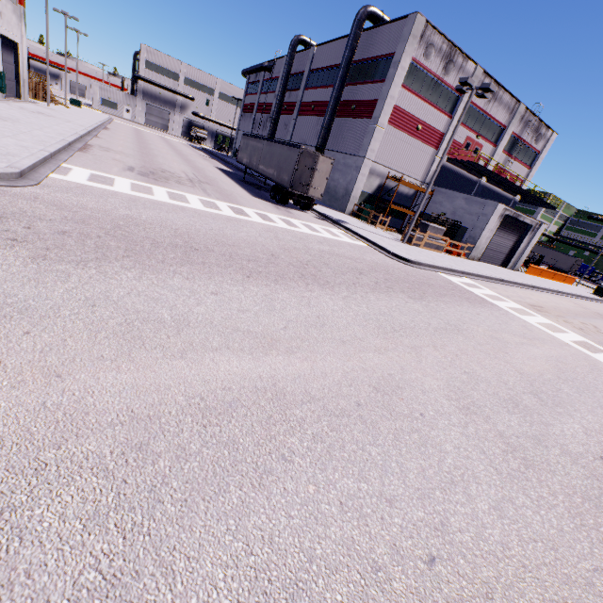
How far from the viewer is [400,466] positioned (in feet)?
12.1

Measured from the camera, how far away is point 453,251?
2455 cm

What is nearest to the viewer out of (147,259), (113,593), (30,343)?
(113,593)

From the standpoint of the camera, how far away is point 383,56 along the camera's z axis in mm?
24828

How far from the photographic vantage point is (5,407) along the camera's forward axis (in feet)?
9.32

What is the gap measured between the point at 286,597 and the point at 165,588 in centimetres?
88

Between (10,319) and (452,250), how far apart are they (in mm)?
26234

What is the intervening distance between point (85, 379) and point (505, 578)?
15.6ft

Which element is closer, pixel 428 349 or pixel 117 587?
pixel 117 587

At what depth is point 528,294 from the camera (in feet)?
67.1

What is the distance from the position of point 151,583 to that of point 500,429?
5.33 m

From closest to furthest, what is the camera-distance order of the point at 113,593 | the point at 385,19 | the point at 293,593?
the point at 113,593 → the point at 293,593 → the point at 385,19

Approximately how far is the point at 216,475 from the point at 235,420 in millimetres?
695

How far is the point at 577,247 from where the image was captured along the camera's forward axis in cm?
7606

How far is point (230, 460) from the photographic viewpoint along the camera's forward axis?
307cm

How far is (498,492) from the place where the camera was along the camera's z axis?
12.5ft

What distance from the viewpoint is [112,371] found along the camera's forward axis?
3.61 m

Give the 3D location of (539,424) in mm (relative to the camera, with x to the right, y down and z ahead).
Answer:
(4438, 2294, 5625)

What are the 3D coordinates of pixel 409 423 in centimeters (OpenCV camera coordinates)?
(160, 181, 447)

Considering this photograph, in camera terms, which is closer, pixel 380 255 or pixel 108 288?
pixel 108 288

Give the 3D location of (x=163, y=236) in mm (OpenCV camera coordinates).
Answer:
(-3813, -1809, 8328)

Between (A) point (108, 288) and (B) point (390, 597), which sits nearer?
(B) point (390, 597)

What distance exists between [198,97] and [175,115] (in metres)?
6.95
